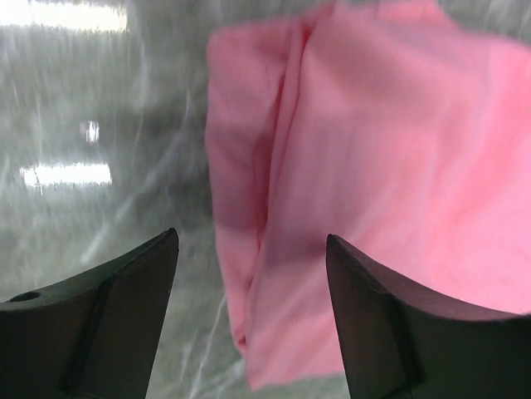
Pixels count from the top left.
**From the tips of the fingers, how far is it to the pink cloth at <371, 125>?**
approximately 7.4 cm

